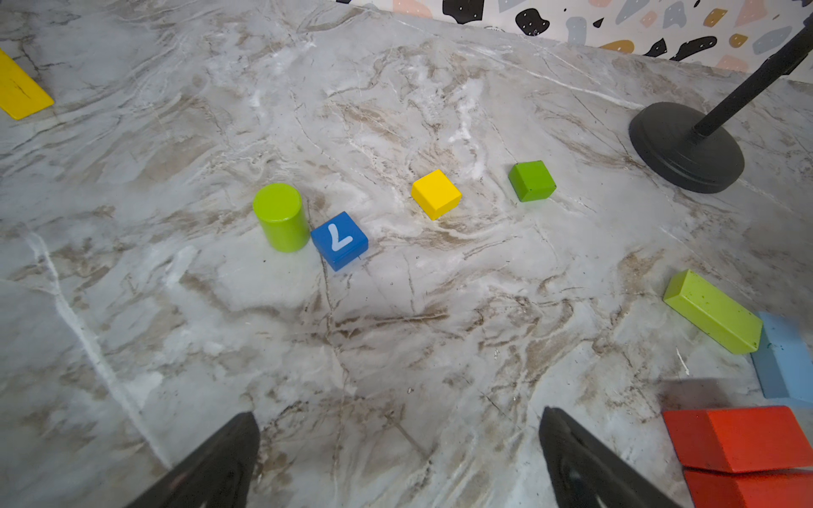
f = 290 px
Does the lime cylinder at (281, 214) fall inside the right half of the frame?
no
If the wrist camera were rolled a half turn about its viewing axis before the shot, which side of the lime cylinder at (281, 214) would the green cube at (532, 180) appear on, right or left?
left
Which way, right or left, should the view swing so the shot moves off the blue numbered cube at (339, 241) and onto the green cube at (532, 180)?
right
